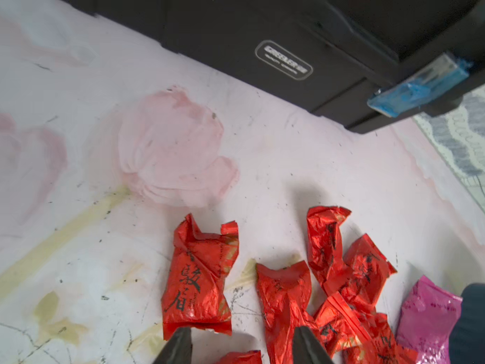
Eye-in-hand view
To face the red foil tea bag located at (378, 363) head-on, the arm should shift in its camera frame down.
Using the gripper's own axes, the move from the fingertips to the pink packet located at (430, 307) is 10.0in right, 6.7in down and 6.4in forward.
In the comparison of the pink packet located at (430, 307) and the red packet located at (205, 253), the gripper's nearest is the red packet.
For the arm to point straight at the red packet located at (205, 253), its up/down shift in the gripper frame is 1.0in down.
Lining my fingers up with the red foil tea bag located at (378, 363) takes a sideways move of 5.9in right.
